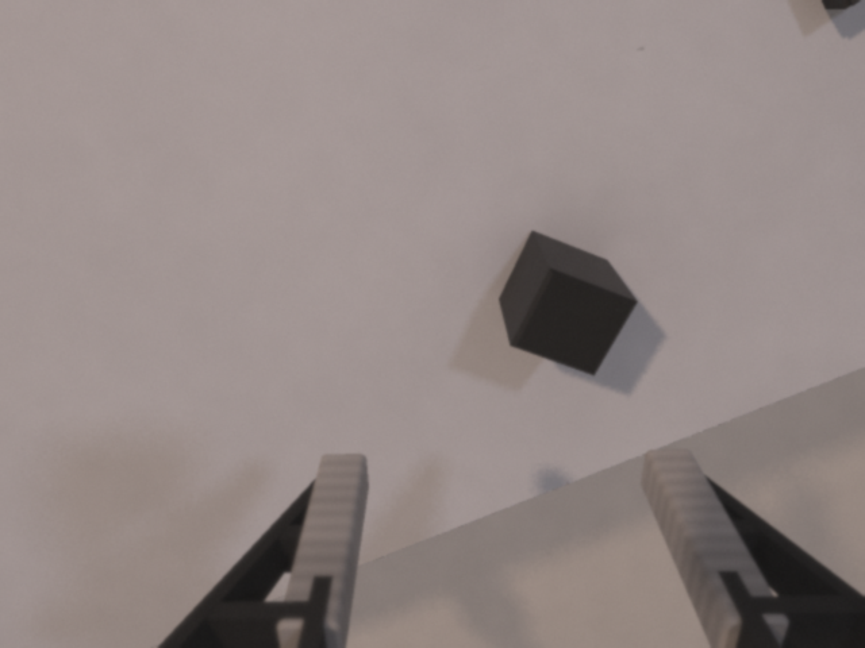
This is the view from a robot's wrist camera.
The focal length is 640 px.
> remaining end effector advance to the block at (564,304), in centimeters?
4.8 cm
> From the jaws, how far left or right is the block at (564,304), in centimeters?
Right 1.8 cm
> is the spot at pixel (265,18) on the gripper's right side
No
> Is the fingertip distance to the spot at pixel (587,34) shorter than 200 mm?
Yes
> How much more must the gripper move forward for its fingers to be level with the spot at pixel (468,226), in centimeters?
7.8 cm
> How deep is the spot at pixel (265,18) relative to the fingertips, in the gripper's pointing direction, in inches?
3.1 in
